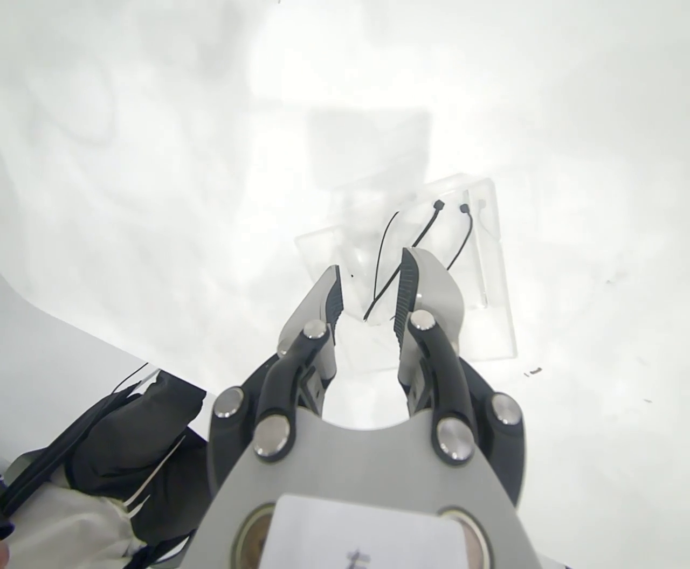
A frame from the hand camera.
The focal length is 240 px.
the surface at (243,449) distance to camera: 0.062 m.
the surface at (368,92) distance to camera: 0.127 m.
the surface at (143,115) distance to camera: 0.153 m.
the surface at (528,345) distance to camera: 0.166 m.
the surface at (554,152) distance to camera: 0.122 m.
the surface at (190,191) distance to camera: 0.168 m.
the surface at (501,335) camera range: 0.167 m.
